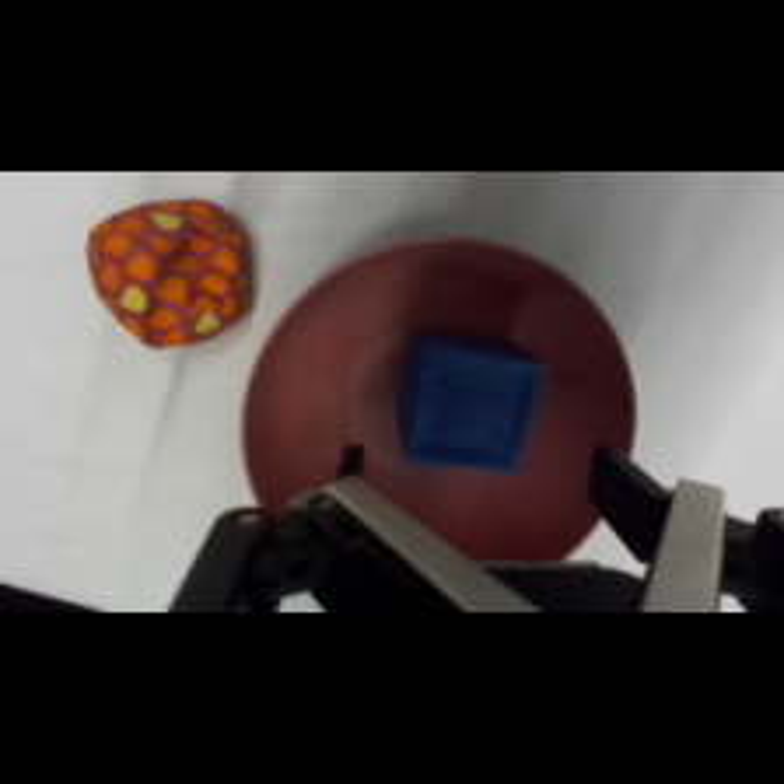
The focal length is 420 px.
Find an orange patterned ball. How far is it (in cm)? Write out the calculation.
Location: (173, 274)
Endpoints: (164, 203), (175, 346)
Apparent size = sqrt((175 - 164)**2 + (346 - 203)**2) = 143 px
Physical size ~ 6.2 cm
Depth = focal length * physical size / apparent size = 420 * 6.2 / 143 = 18.2 cm
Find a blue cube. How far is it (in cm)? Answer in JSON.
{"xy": [463, 400], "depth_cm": 17.7}
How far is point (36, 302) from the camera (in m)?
0.22
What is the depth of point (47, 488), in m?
0.25
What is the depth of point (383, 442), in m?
0.25
